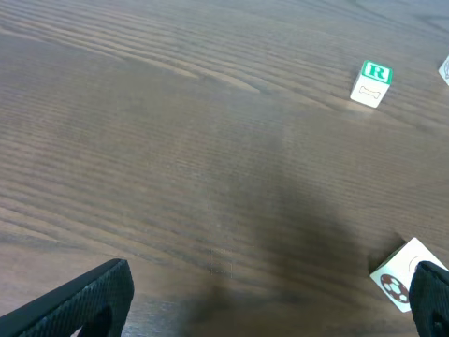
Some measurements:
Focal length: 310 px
- How far should the end effector advance along its axis to be level with the cube at 373,80 in cm? No need to be exact.
- 23 centimetres more.
- I'm the arm. In my wrist camera, how far is the cube at 373,80 above or below where I'm pointing in cm? No need to be exact.
- Moving 2 centimetres up aligns it.
- So is the cube at 373,80 left of the fingers, or right of them?
- From what I can see, right.
